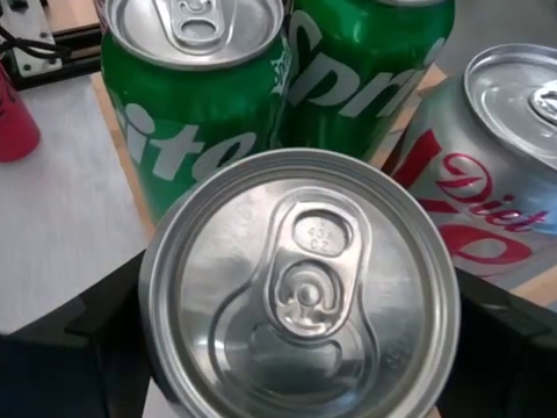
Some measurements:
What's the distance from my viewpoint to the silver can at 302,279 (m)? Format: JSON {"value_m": 0.076}
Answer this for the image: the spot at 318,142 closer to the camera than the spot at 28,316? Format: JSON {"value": true}
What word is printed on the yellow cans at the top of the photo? The cans are green, not yellow; they say Sprite
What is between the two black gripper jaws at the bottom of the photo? A drink can with a silver top
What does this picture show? A close view from above of a drink can between the black jaws of a gripper, with two green Sprite cans and a silver can marked "Diet" behind it.
